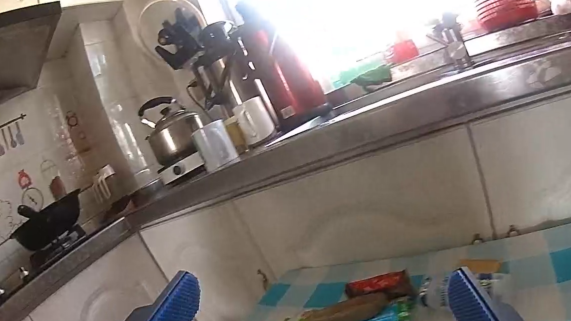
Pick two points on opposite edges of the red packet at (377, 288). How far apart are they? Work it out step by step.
Actual size ≈ 7.6 cm
Edges: (345, 294), (411, 282)
Apparent size = √((411 - 345)² + (294 - 282)²) = 67 px
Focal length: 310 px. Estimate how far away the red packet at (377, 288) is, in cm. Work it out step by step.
Depth = focal length · actual size / apparent size = 310 · 7.6 / 67 = 35.2 cm
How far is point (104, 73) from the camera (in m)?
0.94
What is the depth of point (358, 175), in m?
0.42
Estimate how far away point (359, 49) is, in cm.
91.1
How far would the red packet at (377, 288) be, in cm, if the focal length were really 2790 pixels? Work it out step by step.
Depth = focal length · actual size / apparent size = 2790 · 7.6 / 67 = 316.5 cm
